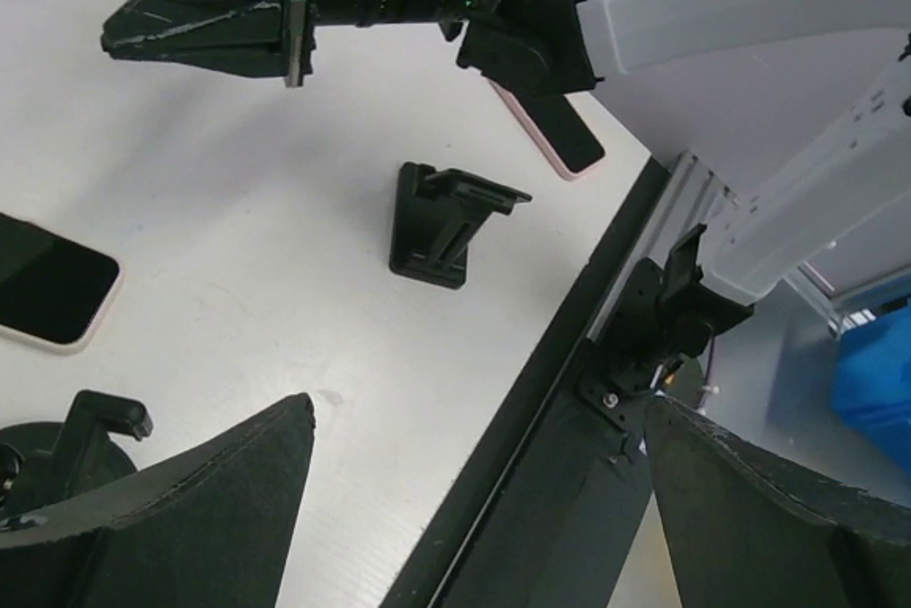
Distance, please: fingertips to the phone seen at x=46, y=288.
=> 37 cm.
